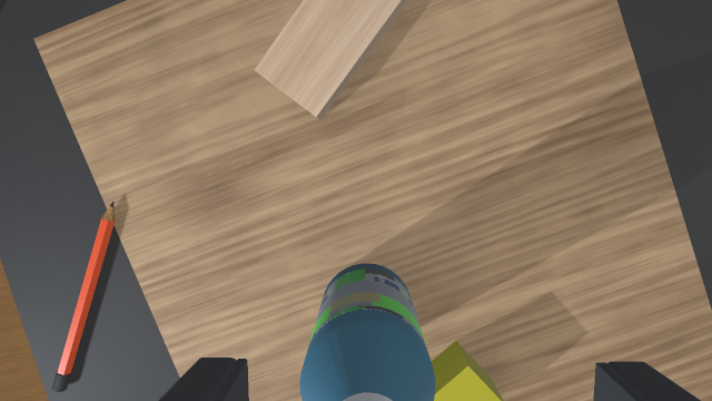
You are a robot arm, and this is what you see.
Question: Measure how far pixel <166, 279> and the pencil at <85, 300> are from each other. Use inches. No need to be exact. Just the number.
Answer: 2

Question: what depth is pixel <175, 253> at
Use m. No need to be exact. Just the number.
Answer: 0.29

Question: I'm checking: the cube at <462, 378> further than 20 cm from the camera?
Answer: yes

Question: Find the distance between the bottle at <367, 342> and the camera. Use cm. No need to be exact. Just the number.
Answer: 18

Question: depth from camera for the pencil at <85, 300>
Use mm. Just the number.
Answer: 290

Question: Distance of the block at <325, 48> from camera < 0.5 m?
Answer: yes

